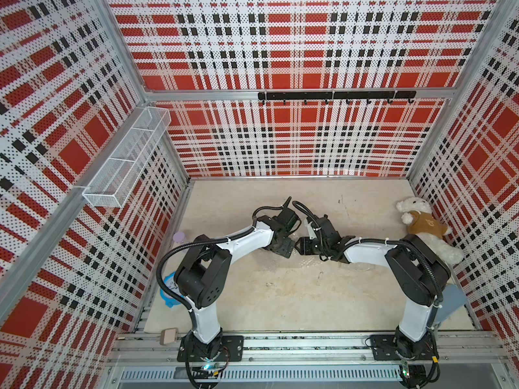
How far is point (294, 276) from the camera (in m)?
0.910
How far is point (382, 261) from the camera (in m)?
0.565
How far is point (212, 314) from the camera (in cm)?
59.2
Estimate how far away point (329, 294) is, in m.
0.862
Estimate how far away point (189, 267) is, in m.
0.503
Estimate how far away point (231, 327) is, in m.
0.800
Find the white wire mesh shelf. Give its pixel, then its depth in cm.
(136, 146), 81.5 cm
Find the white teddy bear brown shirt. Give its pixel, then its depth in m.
(416, 213), 0.981 m
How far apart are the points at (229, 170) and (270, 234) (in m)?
0.711
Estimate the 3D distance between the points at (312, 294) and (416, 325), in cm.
35.9
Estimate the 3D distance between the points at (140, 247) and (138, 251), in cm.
1.9
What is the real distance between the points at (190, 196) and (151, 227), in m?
0.251
